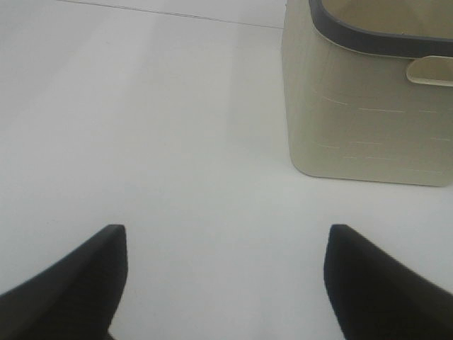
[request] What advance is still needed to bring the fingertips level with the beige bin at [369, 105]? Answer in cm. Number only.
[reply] 24.0
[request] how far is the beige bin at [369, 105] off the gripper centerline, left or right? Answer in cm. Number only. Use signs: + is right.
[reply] 14.4
